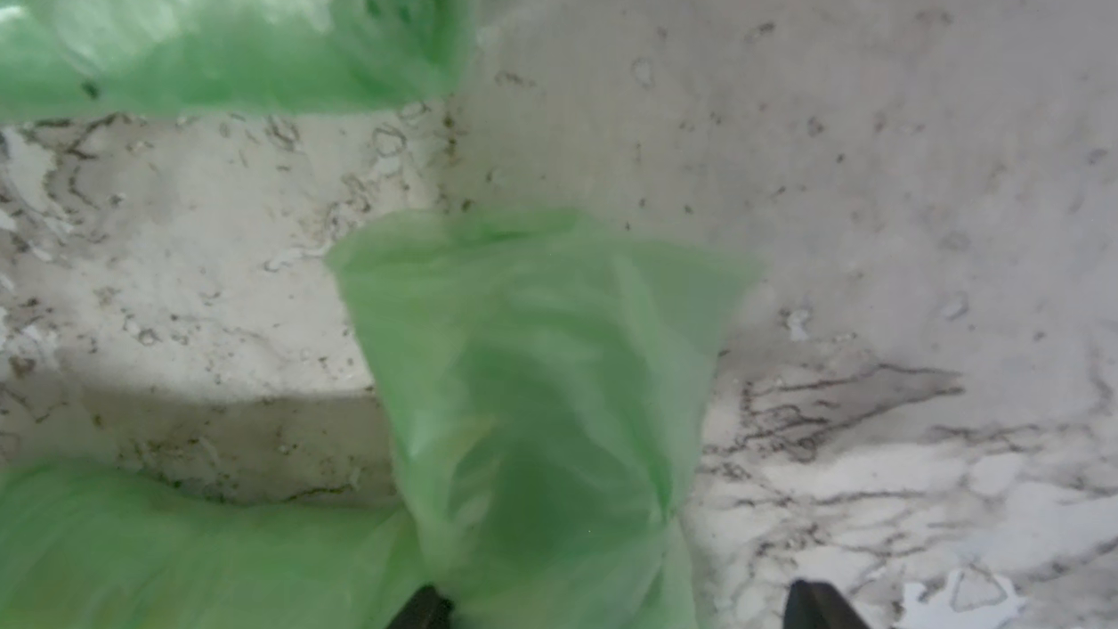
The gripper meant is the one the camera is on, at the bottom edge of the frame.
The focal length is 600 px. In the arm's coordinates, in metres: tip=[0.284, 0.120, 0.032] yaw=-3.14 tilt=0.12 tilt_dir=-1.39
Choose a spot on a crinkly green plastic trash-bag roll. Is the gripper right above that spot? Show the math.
Crinkly green plastic trash-bag roll: pixel (54, 593)
Spot straight below the gripper: (611, 625)
Error right in the image ~ -0.089 m
Error up in the image ~ 0.002 m
Image right, in the arm's axes = (cos(yaw), sin(yaw)) = (cos(-3.14), sin(-3.14)) = (-1.000, -0.002)
Image up, in the arm's axes = (-sin(yaw), cos(yaw)) = (0.002, -1.000)
Move = error right * image right + error up * image up = -0.089 * (-1.000, -0.002) + 0.002 * (0.002, -1.000) = (0.089, -0.002) m
Target = tip + move = (0.284, 0.120) + (0.089, -0.002) = (0.373, 0.118) m
Distance to move = sqrt(0.089**2 + (-0.002)**2) = 0.089 m
Lined up (within 0.02 m)? 0.089 >= 0.02, so no
